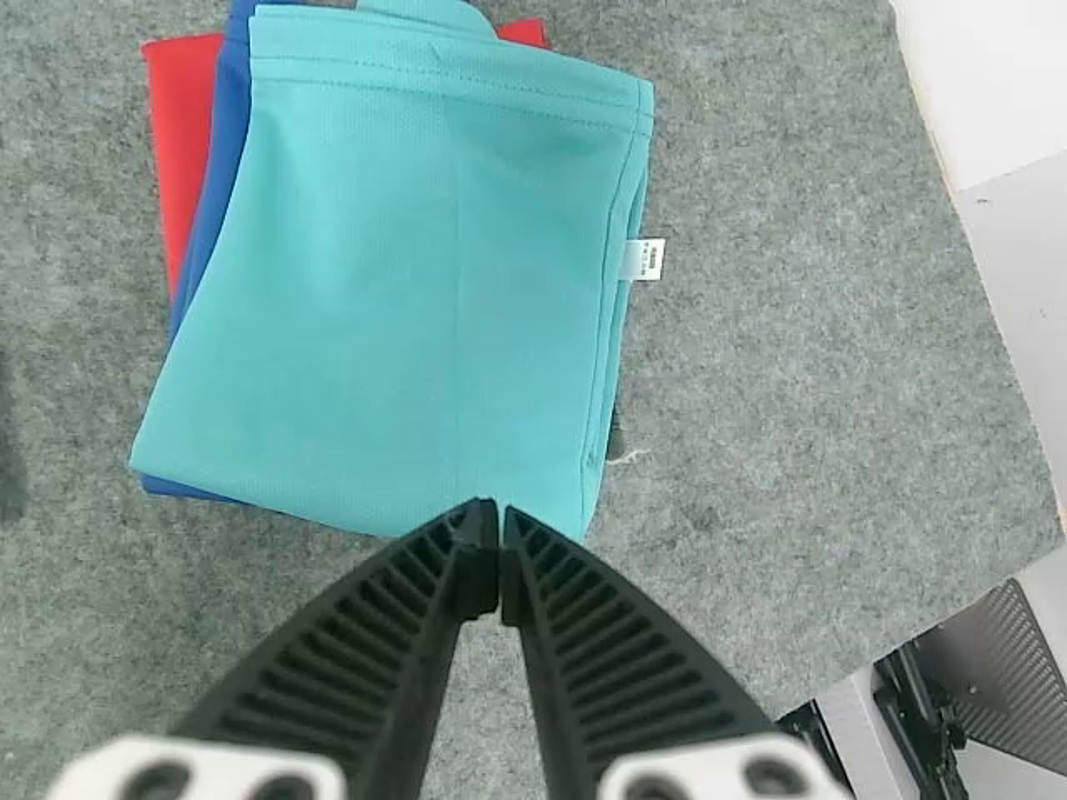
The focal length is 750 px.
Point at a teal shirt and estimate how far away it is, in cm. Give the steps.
Position in the image: (415, 265)
Endpoints: (195, 224), (625, 308)
Span in the image = sqrt((625 - 195)**2 + (308 - 224)**2) = 438 px
True span ~ 14.7 cm
Depth = focal length * true span / span in the image = 750 * 14.7 / 438 = 25.2 cm
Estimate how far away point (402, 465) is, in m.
0.23
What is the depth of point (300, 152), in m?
0.24
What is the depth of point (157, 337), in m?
0.28
